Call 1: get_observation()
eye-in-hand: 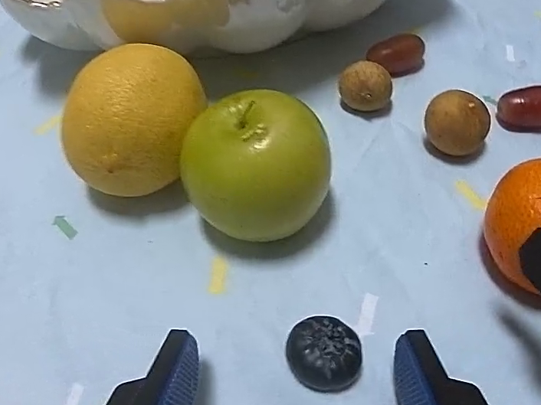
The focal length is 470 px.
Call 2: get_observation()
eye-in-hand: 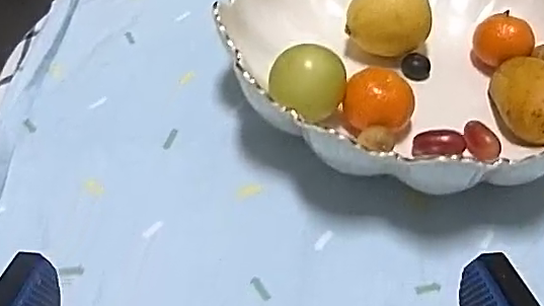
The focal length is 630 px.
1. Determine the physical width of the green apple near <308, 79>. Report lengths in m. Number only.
0.047
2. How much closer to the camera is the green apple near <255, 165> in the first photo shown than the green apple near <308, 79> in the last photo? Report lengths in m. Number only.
0.232
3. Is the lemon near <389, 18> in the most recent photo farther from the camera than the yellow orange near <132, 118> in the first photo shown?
yep
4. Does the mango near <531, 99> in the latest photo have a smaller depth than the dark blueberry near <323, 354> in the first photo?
nope
